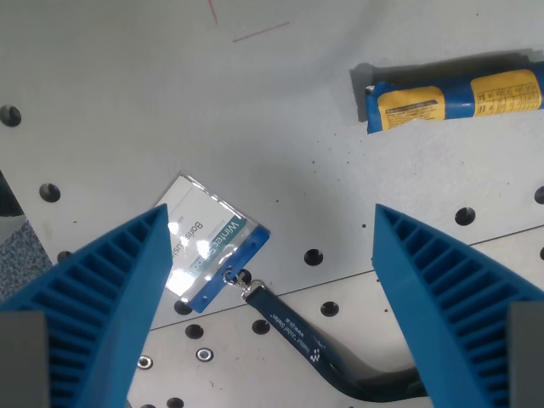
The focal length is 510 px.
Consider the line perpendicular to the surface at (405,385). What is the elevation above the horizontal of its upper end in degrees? 13
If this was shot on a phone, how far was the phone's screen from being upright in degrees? 67
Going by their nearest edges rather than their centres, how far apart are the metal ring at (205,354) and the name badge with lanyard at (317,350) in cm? 6.9
